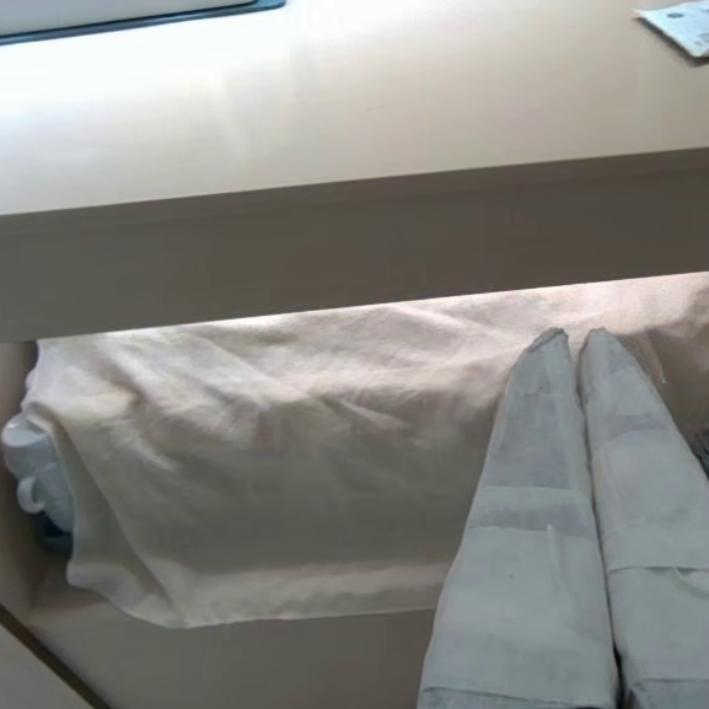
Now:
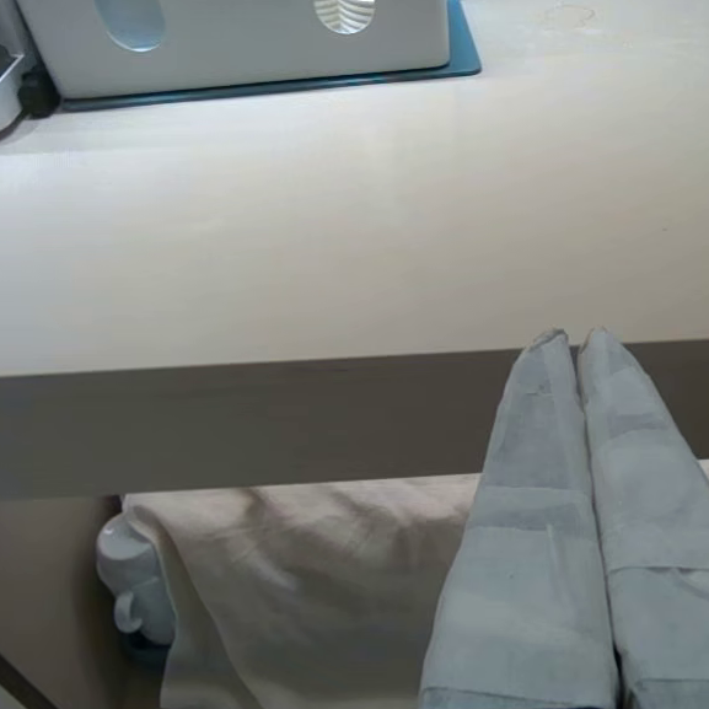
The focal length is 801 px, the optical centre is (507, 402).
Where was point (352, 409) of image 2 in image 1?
[128, 252]
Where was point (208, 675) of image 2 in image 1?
[108, 553]
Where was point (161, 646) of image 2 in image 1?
[66, 532]
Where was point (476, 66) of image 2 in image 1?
[281, 0]
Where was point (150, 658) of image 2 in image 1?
[60, 544]
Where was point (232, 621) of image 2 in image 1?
[125, 502]
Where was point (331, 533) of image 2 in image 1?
[201, 420]
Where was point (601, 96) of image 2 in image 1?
[378, 18]
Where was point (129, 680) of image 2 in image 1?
[45, 564]
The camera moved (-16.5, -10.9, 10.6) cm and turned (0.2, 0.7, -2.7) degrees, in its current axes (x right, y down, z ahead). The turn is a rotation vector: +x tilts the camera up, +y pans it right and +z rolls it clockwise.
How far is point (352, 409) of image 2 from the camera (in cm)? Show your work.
Match in image 1: (128, 252)
Lens distortion: small
With the camera's turn undone = (128, 252) rotated by (-0.2, -0.7, 2.7) degrees = (124, 236)
Disparity in x = 124 − 352 = -228 px
Pixels from centre = 124 − 507 = -383 px
Depth = (focal length × move right − pixels from centre × move ahead) ÷ disparity = (801 × (-16.5) − (-383) × 10.6) ÷ (-228) = (-13216.5 − (-4059.8)) ÷ (-228) = -9156.7 ÷ (-228) = 40.2 cm
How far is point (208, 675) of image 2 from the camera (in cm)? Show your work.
Match in image 1: (108, 553)
Lens distortion: small
With the camera's turn undone = (108, 553) rotated by (-0.2, -0.7, 2.7) degrees = (89, 538)
Disparity in y = 538 − 675 = -137 px
Pixels from centre = 538 − 402 = 136 px
Depth = (focal length × move down − pixels from centre × move ahead) ÷ disparity = (801 × (-10.9) − 136 × 10.6) ÷ (-137) = (-8730.9 − 1441.6) ÷ (-137) = -10172.5 ÷ (-137) = 74.3 cm
